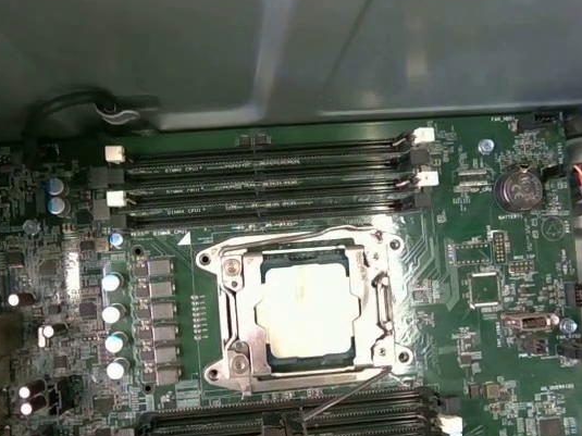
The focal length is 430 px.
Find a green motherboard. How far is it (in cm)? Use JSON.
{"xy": [119, 224], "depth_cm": 19.0}
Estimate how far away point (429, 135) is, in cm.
19.7
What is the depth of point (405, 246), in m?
0.216
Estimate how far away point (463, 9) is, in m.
0.126
